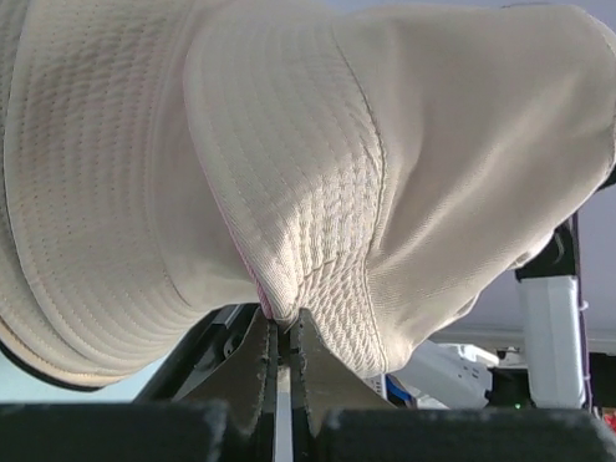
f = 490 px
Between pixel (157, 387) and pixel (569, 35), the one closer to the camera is pixel (569, 35).
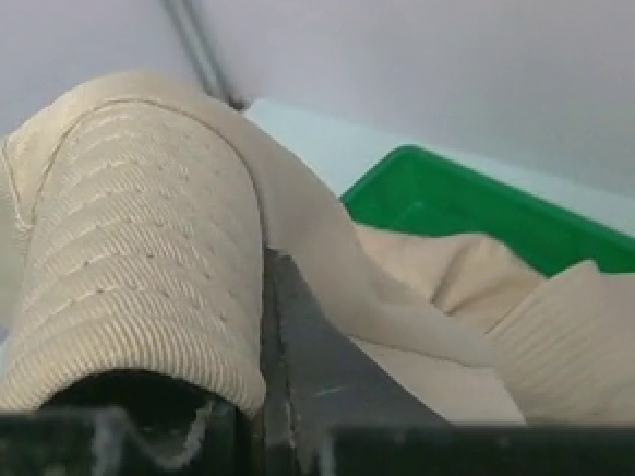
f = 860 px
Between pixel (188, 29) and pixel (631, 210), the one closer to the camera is pixel (631, 210).
